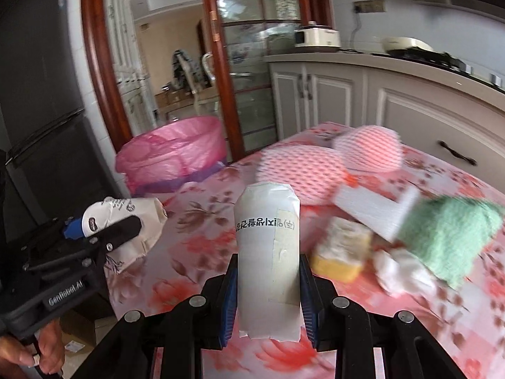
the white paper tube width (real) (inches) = 1.3
